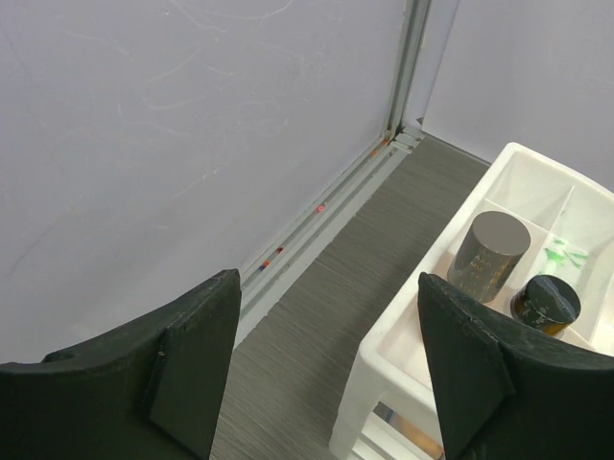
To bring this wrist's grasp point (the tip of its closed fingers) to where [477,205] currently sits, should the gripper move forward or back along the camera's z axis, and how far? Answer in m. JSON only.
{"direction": "forward", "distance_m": 0.138}

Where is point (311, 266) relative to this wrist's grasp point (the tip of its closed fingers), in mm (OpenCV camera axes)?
(-1, 32, 417)

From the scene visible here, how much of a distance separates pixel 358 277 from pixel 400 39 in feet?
1.246

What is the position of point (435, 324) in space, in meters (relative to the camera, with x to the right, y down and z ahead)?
(0.038, 0.028, 0.121)

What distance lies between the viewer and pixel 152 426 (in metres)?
0.079

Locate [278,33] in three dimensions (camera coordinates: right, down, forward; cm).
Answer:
(-2.8, -19.6, 41.5)

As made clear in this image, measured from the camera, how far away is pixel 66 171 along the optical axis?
1.007 feet

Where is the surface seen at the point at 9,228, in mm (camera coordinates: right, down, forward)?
(-203, -1, 295)

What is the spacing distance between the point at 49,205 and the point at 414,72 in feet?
1.982

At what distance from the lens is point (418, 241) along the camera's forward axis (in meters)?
0.594

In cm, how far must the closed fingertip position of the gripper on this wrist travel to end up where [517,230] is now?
11.3

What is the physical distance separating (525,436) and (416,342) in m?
0.229

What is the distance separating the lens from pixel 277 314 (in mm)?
522

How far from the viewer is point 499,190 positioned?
342 mm

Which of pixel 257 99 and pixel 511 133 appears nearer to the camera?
pixel 257 99

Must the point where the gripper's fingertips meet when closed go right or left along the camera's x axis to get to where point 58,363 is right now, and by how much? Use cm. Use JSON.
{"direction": "left", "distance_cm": 4.8}

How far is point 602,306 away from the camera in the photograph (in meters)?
0.262

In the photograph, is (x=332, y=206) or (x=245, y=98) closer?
(x=245, y=98)

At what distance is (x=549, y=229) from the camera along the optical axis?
34.2cm

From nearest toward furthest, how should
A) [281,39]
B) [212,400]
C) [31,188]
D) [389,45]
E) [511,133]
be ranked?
[212,400] → [31,188] → [281,39] → [389,45] → [511,133]

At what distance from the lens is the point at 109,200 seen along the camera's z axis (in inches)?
13.84

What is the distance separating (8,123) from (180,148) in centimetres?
14.2

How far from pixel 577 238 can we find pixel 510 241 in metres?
0.187

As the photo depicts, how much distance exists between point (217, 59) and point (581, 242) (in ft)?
1.150

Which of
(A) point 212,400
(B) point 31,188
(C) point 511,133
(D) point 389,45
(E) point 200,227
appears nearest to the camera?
(A) point 212,400

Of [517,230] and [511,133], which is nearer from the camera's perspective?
[517,230]

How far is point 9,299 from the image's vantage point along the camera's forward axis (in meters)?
0.323
